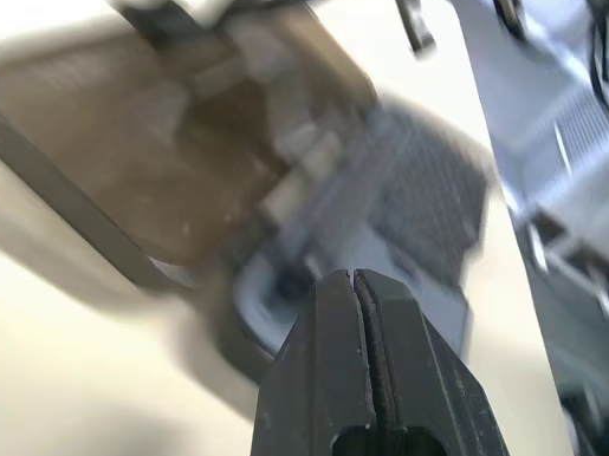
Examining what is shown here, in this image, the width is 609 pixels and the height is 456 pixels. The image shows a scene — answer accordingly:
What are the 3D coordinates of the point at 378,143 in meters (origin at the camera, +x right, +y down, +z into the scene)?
(0.041, -0.046, 0.256)

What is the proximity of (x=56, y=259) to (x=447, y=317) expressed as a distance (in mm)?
153

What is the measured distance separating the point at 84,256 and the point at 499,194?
277 millimetres

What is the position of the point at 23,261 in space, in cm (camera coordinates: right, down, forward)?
(-7.6, 0.9, 12.6)

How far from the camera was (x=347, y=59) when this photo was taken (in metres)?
0.311

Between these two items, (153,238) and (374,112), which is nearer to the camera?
(153,238)

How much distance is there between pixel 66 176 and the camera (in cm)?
14.2

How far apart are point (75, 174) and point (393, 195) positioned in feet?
0.471

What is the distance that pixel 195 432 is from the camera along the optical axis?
0.120m

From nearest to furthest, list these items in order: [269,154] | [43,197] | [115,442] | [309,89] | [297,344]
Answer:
[297,344]
[115,442]
[43,197]
[269,154]
[309,89]

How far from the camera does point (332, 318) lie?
0.071 meters

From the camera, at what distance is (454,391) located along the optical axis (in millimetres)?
61

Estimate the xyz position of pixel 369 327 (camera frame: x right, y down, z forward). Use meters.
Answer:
(0.010, 0.015, 0.070)

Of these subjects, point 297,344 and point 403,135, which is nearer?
point 297,344

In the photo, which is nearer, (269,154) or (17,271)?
(17,271)

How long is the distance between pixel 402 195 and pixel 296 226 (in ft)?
0.260

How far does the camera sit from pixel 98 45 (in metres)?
0.183

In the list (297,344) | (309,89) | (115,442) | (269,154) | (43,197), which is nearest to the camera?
(297,344)

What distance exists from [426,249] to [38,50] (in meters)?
0.177

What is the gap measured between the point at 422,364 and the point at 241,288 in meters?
0.094

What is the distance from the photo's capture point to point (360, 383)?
0.060 m

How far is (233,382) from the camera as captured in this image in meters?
0.134

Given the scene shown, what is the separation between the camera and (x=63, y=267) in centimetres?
13.0
